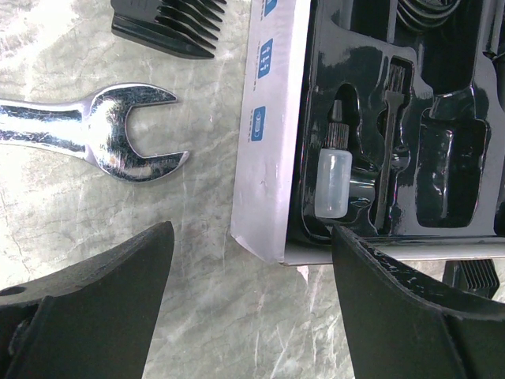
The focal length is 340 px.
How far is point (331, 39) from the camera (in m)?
0.145
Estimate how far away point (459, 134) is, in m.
0.193
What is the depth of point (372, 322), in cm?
9.2
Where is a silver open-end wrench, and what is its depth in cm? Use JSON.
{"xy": [78, 129], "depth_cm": 15.1}
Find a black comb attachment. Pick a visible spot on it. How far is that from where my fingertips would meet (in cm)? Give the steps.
Where the fingertips would meet: pixel (251, 231), depth ≈ 14.9 cm
Black comb attachment: pixel (171, 25), depth ≈ 16.0 cm
Ahead = object depth − fingertip depth = 16.0 − 14.9 = 1.1 cm
Right of the fingertips ≈ -3.8 cm
Down from the fingertips ≈ -9.6 cm
Straight-line distance = √(ahead² + right² + down²) = √(1.1² + (-3.8)² + (-9.6)²) = 10.4 cm
